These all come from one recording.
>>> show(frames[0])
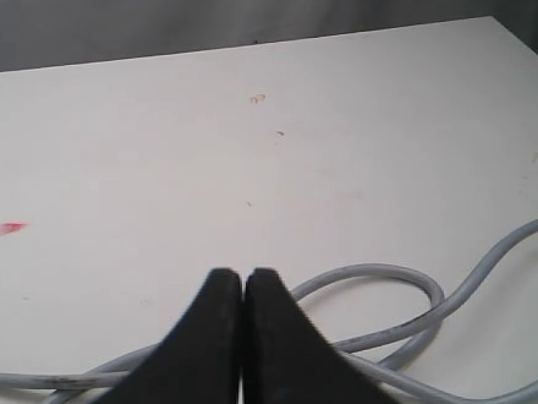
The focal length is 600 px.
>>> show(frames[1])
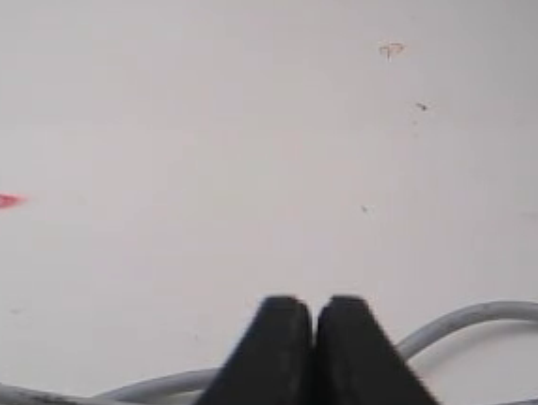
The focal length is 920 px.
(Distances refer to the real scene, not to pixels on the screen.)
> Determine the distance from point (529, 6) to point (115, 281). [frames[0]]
880mm
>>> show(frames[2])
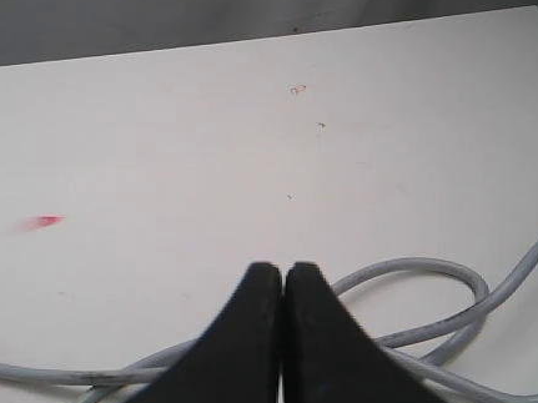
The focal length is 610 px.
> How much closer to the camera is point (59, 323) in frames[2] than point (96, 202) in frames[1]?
83mm
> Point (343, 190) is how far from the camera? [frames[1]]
451mm
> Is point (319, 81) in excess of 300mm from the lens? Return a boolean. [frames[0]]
True
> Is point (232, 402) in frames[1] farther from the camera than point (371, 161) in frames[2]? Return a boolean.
False
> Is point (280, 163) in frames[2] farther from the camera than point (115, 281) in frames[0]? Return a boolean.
True
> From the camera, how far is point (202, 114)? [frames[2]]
544mm
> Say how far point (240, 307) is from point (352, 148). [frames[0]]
399mm
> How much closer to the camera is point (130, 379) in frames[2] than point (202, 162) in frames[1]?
150mm
